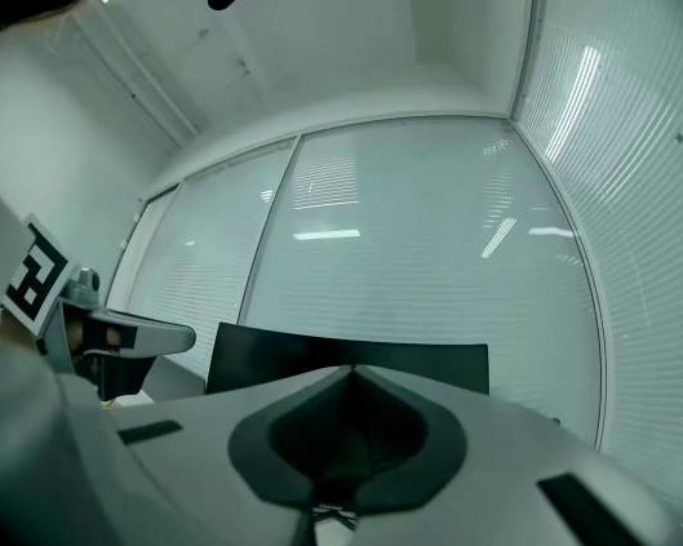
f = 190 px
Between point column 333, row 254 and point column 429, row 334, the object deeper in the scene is point column 333, row 254.
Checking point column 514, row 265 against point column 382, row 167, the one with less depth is point column 514, row 265.
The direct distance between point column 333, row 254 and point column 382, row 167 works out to 46 cm.
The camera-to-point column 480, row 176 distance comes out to 62 cm.
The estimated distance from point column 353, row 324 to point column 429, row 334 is 22 cm.
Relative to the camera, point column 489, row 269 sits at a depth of 50 cm.
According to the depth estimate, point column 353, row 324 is 56 cm from the camera.
